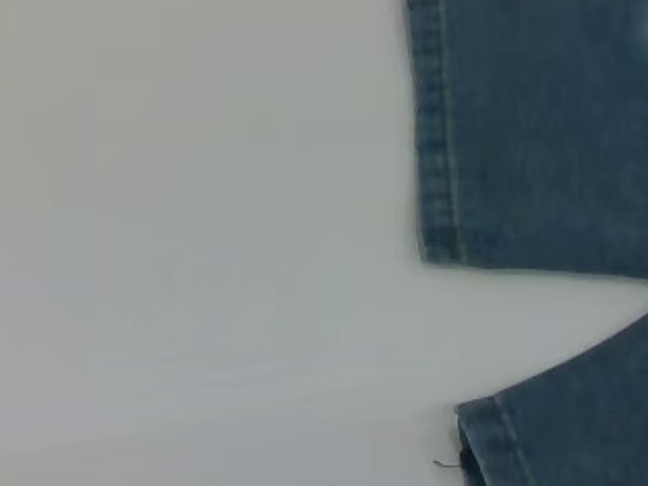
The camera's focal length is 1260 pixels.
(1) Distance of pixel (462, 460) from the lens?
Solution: 47 cm
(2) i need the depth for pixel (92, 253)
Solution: 55 cm
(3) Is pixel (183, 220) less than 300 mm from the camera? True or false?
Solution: false
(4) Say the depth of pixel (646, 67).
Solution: 60 cm
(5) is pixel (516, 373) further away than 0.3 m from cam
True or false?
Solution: true
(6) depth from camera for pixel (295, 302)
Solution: 53 cm
